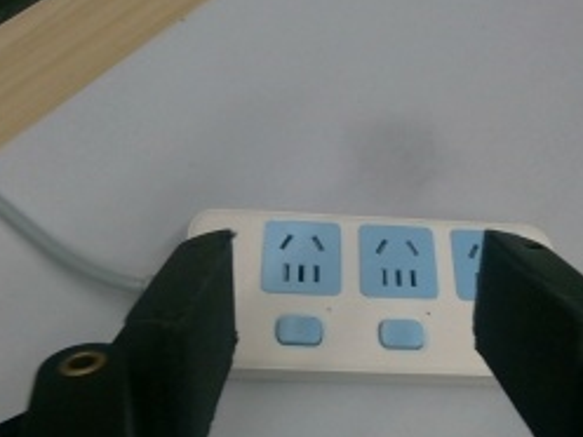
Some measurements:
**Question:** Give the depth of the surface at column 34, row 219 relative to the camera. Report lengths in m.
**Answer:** 0.26 m

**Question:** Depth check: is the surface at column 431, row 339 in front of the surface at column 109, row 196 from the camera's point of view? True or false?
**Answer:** true

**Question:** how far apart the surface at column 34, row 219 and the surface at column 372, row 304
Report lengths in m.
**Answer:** 0.17 m

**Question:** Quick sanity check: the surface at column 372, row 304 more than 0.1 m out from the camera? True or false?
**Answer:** true

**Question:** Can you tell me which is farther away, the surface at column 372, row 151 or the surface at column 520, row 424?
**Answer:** the surface at column 372, row 151

